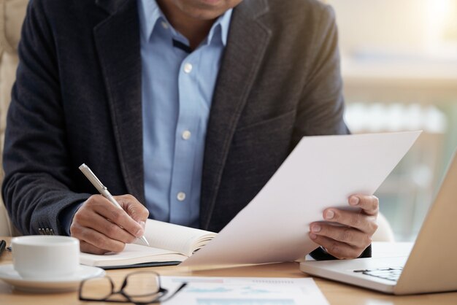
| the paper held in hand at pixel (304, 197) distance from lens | 4ft |
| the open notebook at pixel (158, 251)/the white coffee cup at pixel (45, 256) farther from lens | The open notebook |
